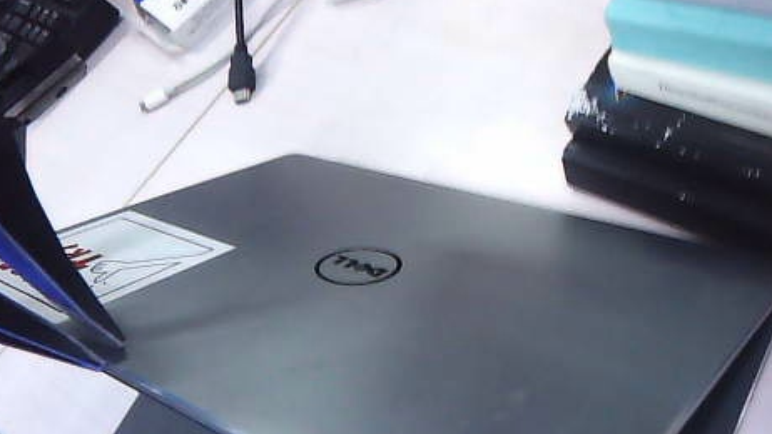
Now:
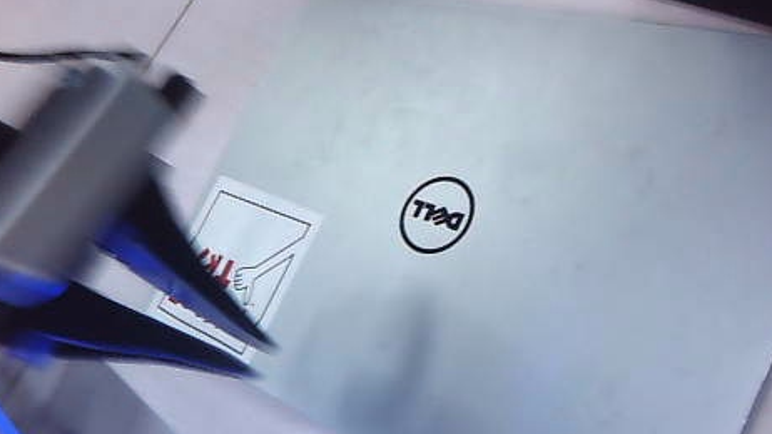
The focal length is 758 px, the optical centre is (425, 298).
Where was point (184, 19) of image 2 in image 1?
[162, 169]
